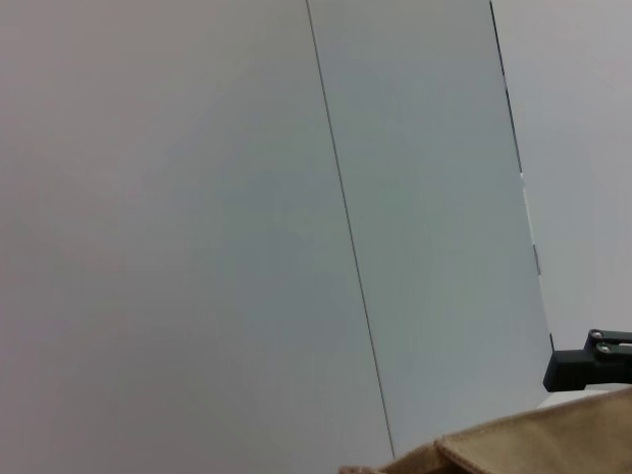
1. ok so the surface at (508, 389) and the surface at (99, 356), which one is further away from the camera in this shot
The surface at (508, 389) is further away.
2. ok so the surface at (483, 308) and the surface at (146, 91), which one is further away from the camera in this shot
The surface at (483, 308) is further away.
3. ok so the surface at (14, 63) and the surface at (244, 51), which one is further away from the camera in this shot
The surface at (244, 51) is further away.
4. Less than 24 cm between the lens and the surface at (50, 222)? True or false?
false
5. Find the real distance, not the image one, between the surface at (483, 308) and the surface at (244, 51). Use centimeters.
That's roughly 44.2 cm.
